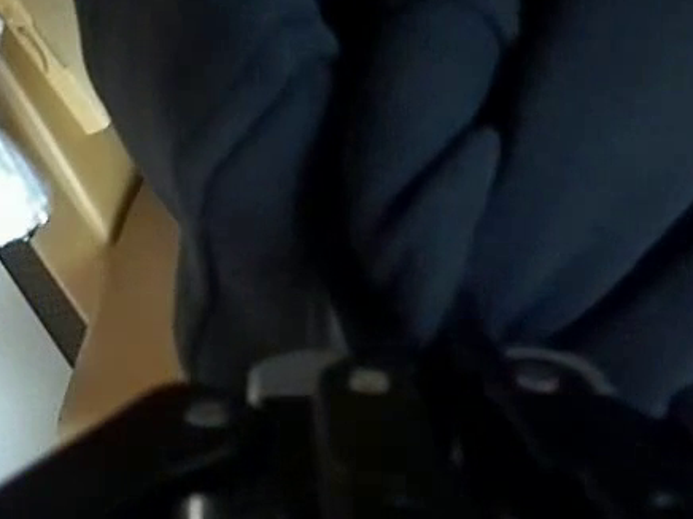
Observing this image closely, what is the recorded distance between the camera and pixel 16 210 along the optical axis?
0.915 m

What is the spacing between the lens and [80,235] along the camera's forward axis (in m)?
0.964

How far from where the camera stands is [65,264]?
3.232ft

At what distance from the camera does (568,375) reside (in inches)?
5.33

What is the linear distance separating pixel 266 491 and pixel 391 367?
23 millimetres

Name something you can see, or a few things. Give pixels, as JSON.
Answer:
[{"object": "cloth", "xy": [641, 23]}]

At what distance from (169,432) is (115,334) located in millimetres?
791

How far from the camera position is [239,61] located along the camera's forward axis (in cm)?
16.7

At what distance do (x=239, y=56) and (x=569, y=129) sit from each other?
48 mm

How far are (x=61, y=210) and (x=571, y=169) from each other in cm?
83.1

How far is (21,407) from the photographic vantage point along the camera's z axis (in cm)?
233.0

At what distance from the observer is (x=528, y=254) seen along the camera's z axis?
171 mm

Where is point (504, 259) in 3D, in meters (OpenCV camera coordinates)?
(0.022, 0.000, 0.171)

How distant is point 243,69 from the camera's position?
16.7 cm

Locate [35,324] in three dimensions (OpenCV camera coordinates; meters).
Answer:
(-0.660, 0.139, 2.413)
